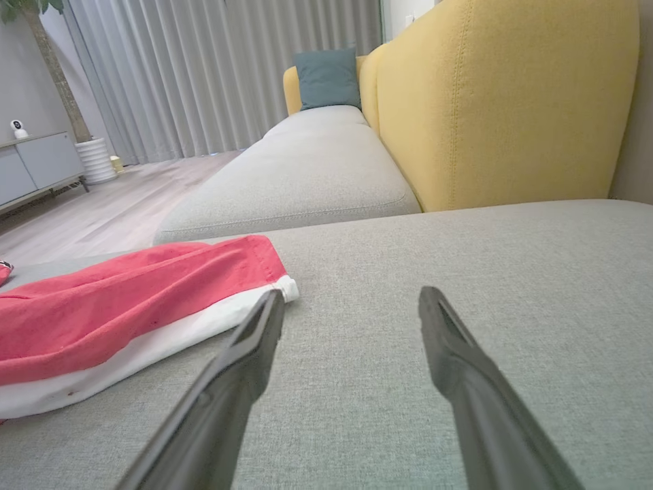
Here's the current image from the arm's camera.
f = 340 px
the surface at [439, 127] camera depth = 56.9 centimetres
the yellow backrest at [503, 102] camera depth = 50.3 centimetres
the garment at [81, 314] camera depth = 24.8 centimetres
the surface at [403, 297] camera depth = 27.4 centimetres
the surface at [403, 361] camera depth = 21.5 centimetres
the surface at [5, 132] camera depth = 262.6 centimetres
